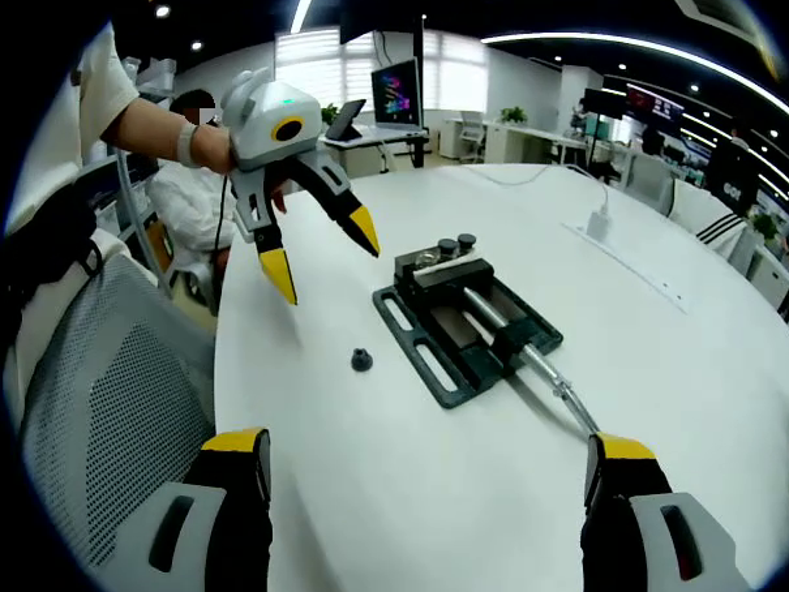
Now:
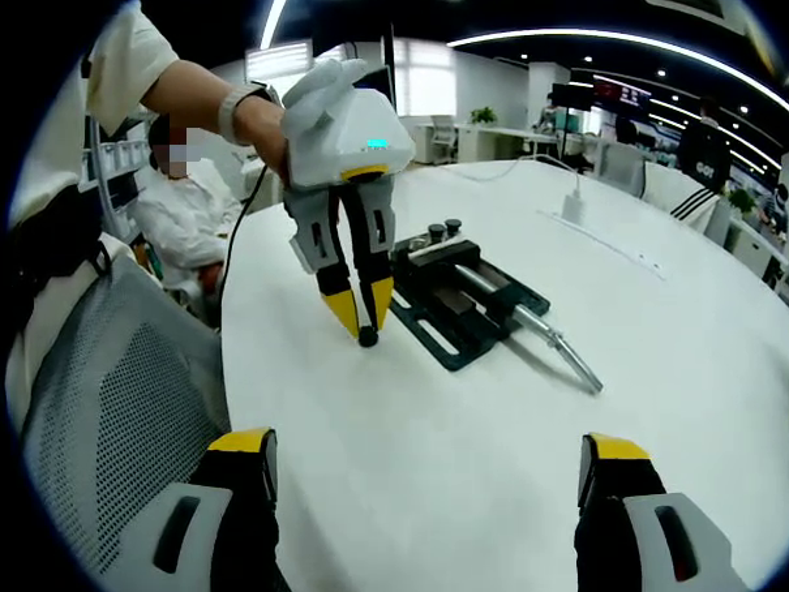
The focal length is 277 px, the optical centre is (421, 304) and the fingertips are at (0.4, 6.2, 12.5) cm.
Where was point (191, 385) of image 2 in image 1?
[185, 388]
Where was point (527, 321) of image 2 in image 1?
[534, 364]
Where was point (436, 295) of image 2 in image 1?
[439, 321]
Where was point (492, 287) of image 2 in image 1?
[501, 320]
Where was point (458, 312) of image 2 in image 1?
[460, 345]
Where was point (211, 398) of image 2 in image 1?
[206, 402]
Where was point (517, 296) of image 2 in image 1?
[527, 334]
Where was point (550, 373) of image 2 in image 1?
[553, 420]
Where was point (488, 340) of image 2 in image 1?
[489, 378]
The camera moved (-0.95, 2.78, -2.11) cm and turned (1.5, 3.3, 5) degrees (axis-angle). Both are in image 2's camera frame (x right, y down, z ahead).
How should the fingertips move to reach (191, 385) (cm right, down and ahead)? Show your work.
In image 1: (185, 388)
Lens distortion: too large to triangulate
Depth ≈ 18.5 cm
Right of the camera ≈ -21.8 cm
Down from the camera ≈ 7.6 cm
From the fingertips = (right, down, depth) − fingertips = (-21.8, 7.6, 18.5) − (0.4, 6.2, 12.5) = (-22.2, 1.4, 6.0) cm
Would closing now pinch that exact spot? no
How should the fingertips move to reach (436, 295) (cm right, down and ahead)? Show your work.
In image 1: (439, 321)
Lens distortion: small
Corrected for the turn = (439, 321) rotated by (-1.5, -3.3, -5) degrees = (425, 327)
Disparity in y = 327 − 295 = 32 px
Pixels from centre = 327 − 304 = 23 px
Depth = (focal length × move down − pixels from centre × move ahead) / disparity = (277 × 2.78 − 23 × (-2.11)) / 32 = (770.06 − (-48.53)) / 32 = 818.59 / 32 = 25.6 cm
Right of the camera = (x − centre x) × depth / focal length = (436 − 421) × 25.6 / 277 = 1.4 cm
Down from the camera = (y − centre y) × depth / focal length = (295 − 304) × 25.6 / 277 = -0.8 cm
From the fingertips = (right, down, depth) − fingertips = (1.4, -0.8, 25.6) − (0.4, 6.2, 12.5) = (1.0, -7.0, 13.1) cm
Would closing now pinch that exact spot? no
